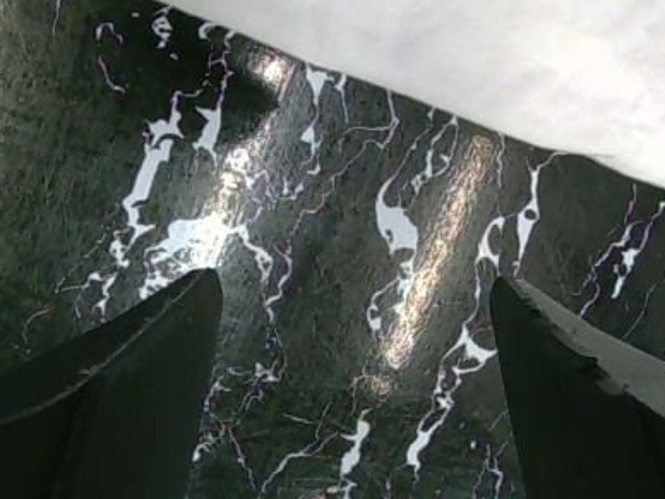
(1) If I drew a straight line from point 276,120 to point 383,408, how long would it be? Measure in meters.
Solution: 0.143
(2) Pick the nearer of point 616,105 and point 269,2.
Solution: point 269,2
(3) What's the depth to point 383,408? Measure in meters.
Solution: 0.308
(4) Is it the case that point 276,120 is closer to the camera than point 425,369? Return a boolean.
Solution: True
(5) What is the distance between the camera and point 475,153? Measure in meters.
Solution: 0.271
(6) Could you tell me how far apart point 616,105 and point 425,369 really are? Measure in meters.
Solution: 0.142
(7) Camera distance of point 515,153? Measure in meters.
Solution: 0.277
